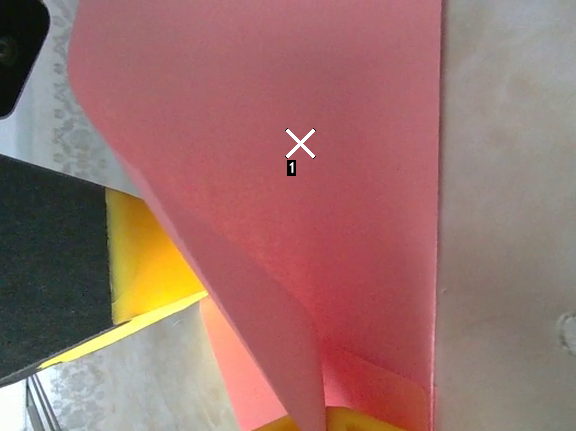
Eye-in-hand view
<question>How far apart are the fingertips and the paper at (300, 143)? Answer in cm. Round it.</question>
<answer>The distance from the fingertips to the paper at (300, 143) is 7 cm.</answer>
